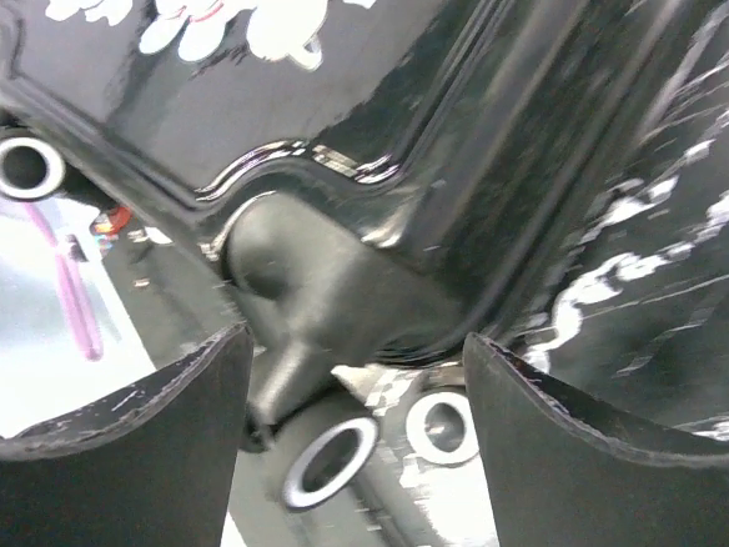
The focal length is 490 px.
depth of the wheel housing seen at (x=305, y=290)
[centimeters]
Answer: 17.3
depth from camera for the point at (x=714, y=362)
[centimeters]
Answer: 30.7
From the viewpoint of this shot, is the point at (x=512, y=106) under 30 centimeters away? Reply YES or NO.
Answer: YES.
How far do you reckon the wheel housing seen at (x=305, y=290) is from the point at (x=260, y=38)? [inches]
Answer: 4.3
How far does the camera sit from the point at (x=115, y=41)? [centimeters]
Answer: 24.9
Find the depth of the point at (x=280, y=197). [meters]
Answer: 0.176
